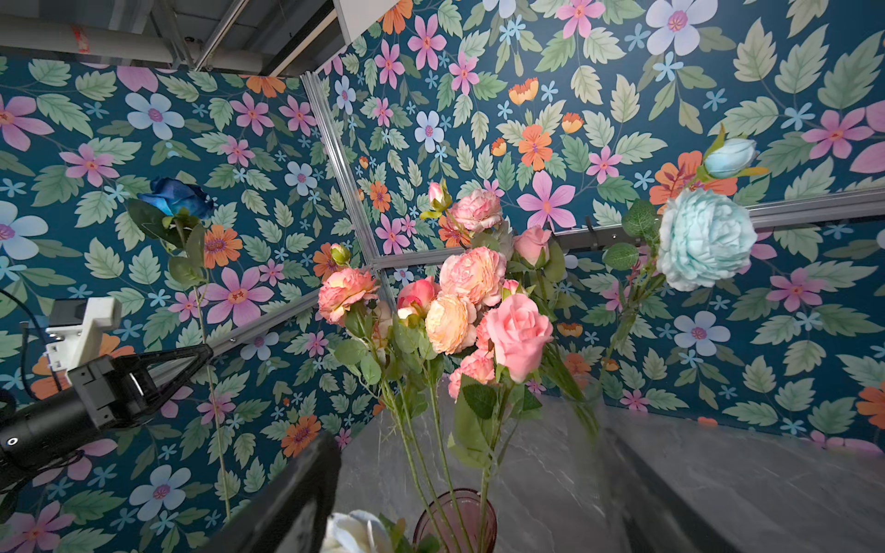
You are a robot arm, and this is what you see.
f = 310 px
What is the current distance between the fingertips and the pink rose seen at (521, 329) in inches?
about 5.9 in

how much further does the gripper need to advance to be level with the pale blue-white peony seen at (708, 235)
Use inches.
about 6.3 in

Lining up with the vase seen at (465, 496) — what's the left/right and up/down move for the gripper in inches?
right: 0.4 in, down: 12.8 in

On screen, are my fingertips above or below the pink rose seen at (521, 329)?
below

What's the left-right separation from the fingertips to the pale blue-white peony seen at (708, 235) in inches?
right: 7.4 in

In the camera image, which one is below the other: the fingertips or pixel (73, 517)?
pixel (73, 517)

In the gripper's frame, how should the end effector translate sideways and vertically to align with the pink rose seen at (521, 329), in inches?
right: 1.9 in, down: 2.2 in

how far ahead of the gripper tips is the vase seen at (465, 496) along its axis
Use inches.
about 6.6 in

